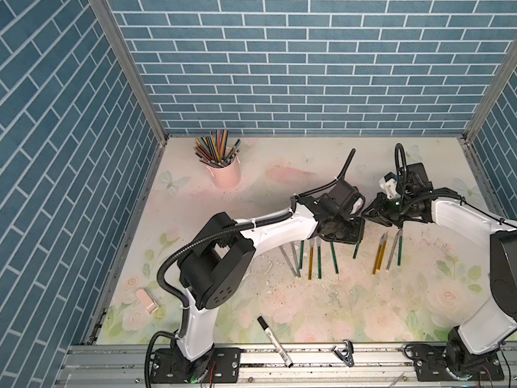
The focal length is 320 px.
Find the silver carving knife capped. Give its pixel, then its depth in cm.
(393, 253), 93.3 cm
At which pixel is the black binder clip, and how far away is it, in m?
(346, 355), 0.760 m
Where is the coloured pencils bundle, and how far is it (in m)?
(211, 149), 1.003 m
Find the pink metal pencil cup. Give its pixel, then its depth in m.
(229, 177), 1.034 m
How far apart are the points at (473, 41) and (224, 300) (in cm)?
98.8
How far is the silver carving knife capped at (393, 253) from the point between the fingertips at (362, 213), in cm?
14.6
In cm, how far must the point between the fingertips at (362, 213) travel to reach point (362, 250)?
11.0
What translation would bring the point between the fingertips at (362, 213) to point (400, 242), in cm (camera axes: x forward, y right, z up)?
2.7, 11.7, -8.9
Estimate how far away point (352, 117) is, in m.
1.211
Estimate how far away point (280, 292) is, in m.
0.865
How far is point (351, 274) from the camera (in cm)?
90.1
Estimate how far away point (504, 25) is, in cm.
94.1
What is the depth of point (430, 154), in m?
1.197
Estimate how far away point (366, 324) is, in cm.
81.3
